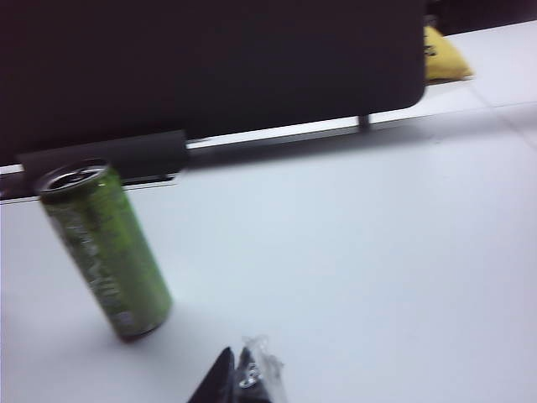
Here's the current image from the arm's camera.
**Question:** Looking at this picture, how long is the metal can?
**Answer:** roughly 15 cm

